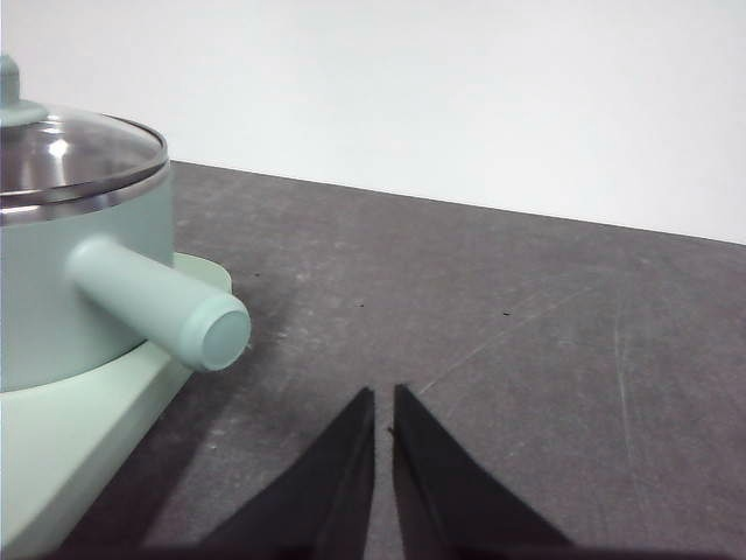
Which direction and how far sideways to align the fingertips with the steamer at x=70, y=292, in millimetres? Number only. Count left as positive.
137
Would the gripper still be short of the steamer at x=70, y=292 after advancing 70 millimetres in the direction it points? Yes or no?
Yes
